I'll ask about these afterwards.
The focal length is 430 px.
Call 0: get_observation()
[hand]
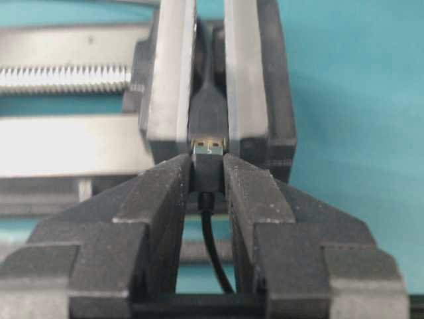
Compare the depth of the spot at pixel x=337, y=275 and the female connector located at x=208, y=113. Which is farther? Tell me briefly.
The more distant is the female connector located at x=208, y=113.
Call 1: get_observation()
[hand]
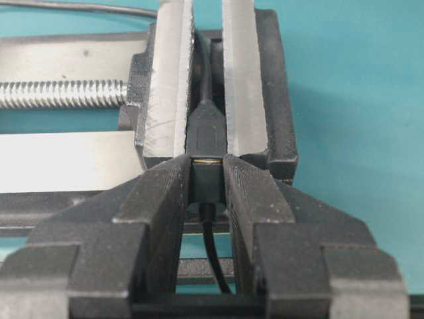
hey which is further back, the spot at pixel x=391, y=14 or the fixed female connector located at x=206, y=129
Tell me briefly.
The spot at pixel x=391, y=14, it's more distant.
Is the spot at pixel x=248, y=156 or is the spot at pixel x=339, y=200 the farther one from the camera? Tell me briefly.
The spot at pixel x=339, y=200 is more distant.
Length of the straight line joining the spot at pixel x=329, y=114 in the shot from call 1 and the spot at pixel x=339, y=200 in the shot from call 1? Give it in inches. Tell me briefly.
roughly 2.3 in
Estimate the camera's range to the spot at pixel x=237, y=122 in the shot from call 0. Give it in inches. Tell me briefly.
I'd say 7.0 in.
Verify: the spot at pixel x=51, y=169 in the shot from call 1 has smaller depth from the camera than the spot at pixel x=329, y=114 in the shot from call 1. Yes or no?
yes
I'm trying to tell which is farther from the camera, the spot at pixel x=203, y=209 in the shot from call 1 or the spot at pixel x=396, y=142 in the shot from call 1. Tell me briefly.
The spot at pixel x=396, y=142 in the shot from call 1 is the farther one.
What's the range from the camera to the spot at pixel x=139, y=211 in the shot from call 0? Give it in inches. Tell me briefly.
The camera is 3.7 in from the spot at pixel x=139, y=211 in the shot from call 0.
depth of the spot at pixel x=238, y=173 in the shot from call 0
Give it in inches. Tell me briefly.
Roughly 5.0 in from the viewpoint.
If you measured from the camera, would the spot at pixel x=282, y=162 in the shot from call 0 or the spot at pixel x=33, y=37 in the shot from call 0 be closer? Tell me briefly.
The nearer one is the spot at pixel x=282, y=162 in the shot from call 0.
